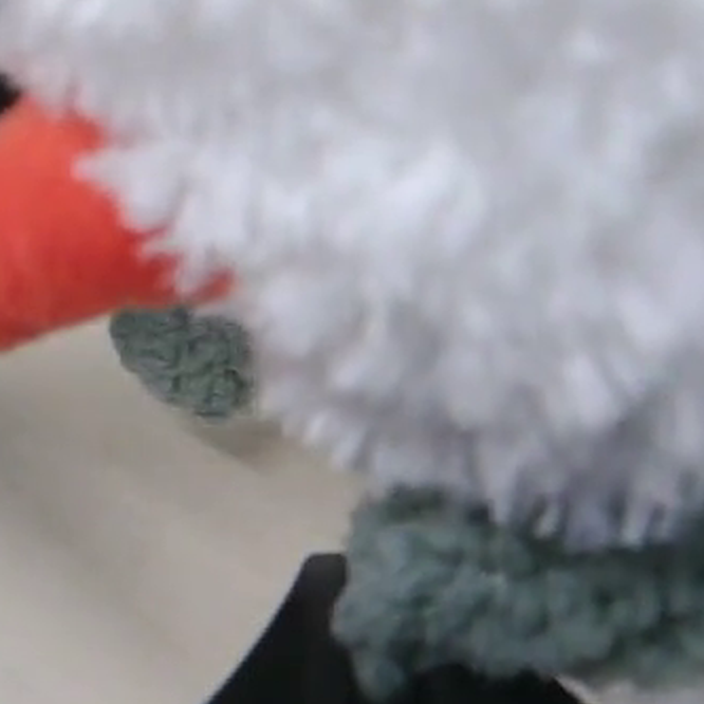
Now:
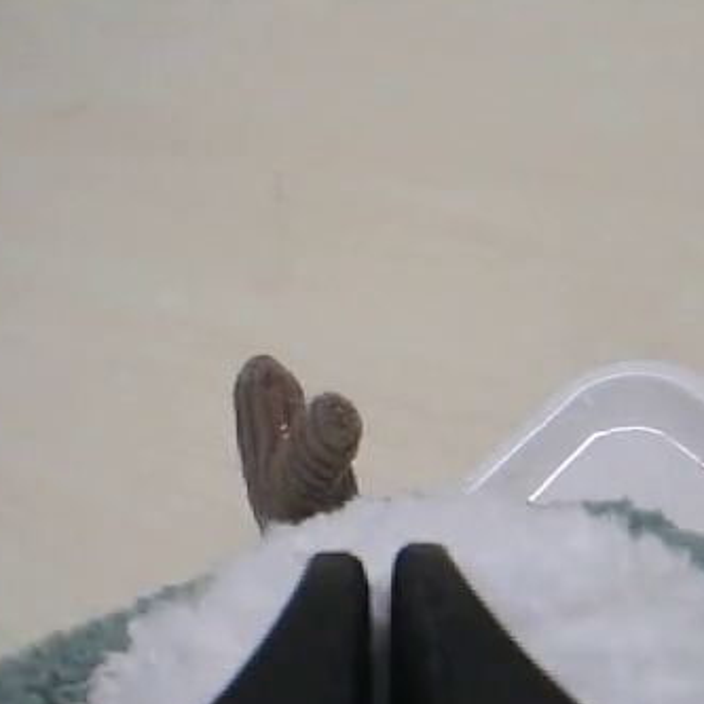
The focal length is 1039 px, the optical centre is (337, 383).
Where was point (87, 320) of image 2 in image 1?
out of view
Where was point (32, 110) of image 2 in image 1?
out of view
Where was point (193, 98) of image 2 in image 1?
out of view
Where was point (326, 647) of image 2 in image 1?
on the gripper
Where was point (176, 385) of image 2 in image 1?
out of view
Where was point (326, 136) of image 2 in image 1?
out of view
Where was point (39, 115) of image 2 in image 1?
out of view
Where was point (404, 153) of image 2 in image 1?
out of view
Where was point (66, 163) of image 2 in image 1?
out of view
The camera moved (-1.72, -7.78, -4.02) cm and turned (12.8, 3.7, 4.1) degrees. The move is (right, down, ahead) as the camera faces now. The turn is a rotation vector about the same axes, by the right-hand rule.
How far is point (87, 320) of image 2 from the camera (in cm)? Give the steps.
Same point in image 1: out of view, so can't triangulate
Estimated depth: about 47.5 cm
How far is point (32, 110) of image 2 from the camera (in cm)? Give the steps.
Same point in image 1: out of view, so can't triangulate
Estimated depth: about 60.3 cm
